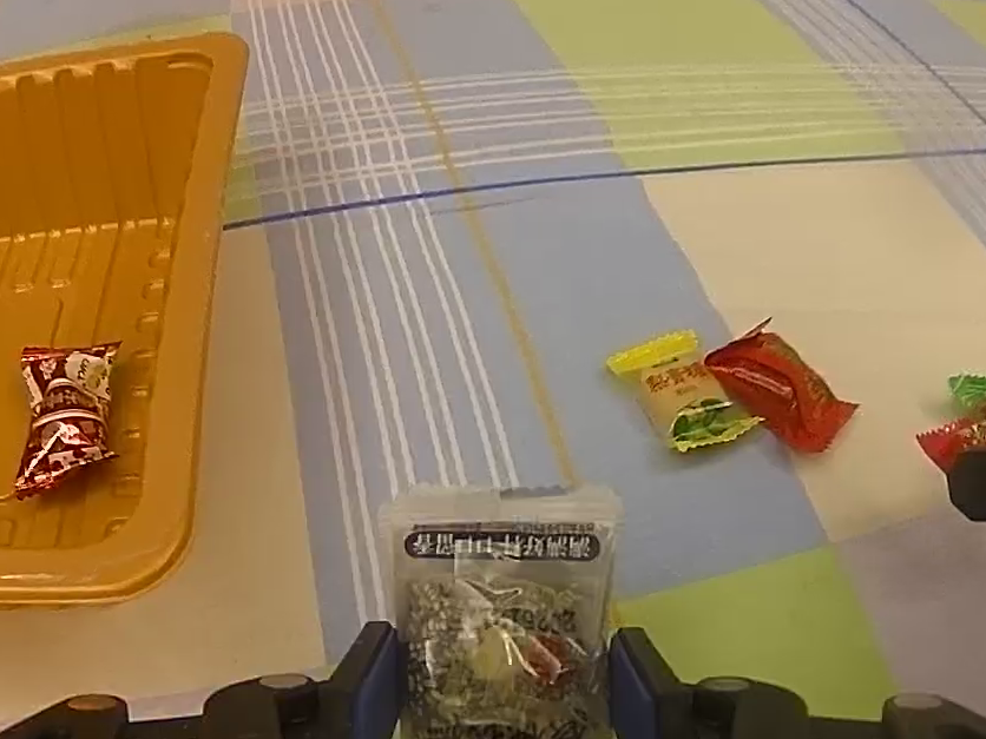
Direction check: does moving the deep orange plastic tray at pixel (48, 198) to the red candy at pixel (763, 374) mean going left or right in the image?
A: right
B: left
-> A
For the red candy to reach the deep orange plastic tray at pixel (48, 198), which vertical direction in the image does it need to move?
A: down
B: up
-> B
